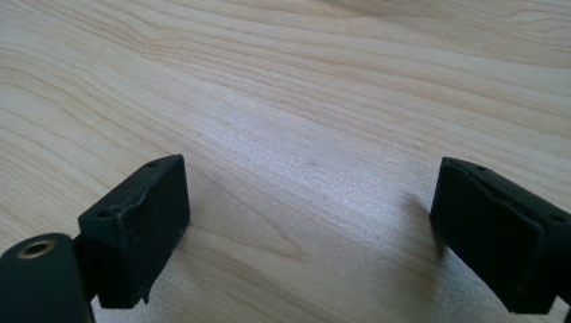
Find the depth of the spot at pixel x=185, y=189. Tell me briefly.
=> The z-distance from the camera to the spot at pixel x=185, y=189 is 8.7 centimetres.
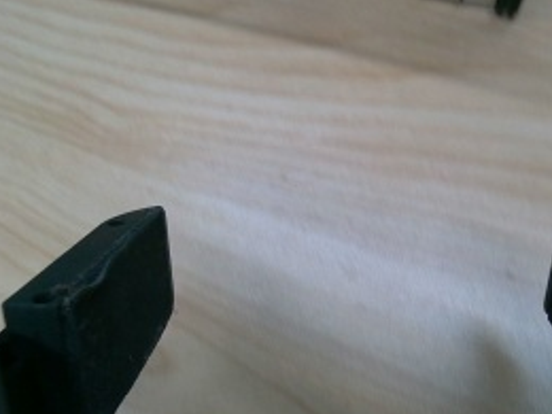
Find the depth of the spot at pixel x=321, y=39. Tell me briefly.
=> The z-distance from the camera to the spot at pixel x=321, y=39 is 17.0 centimetres.
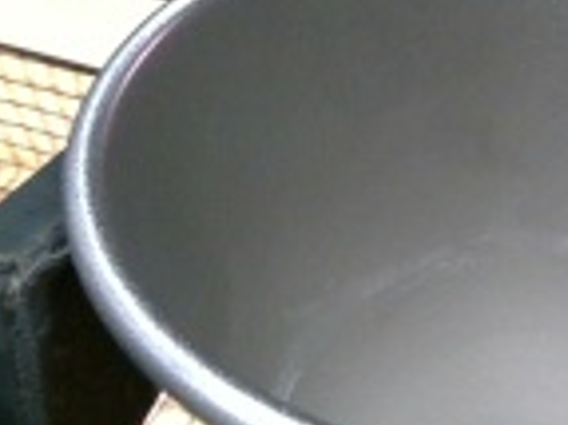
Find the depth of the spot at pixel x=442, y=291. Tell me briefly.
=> The z-distance from the camera to the spot at pixel x=442, y=291 is 12.1 centimetres.
